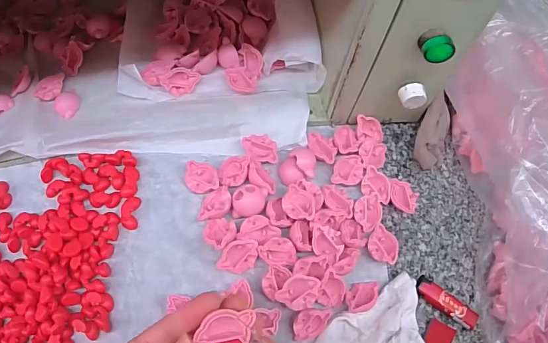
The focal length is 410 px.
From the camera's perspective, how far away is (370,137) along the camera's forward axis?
0.413 m

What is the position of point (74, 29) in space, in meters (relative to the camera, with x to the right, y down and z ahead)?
(-0.226, -0.178, 0.421)

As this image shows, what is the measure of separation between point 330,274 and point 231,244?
0.290 ft

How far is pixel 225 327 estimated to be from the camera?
22.3 centimetres

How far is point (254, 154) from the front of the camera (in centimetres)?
38.8

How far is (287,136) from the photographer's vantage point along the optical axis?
1.305ft

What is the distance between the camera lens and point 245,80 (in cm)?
40.0

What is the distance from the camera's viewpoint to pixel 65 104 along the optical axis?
1.232ft

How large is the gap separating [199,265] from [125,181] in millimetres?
107

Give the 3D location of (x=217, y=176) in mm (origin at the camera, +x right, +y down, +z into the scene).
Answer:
(-51, 5, 371)

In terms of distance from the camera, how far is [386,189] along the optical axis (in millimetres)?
386

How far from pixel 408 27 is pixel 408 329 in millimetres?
254

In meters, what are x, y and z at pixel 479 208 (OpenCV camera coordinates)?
(0.226, 0.031, 0.406)

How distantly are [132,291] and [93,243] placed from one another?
5.6 centimetres

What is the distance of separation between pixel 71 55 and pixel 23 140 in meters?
0.113

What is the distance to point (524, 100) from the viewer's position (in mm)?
289

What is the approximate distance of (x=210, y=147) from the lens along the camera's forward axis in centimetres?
39.0
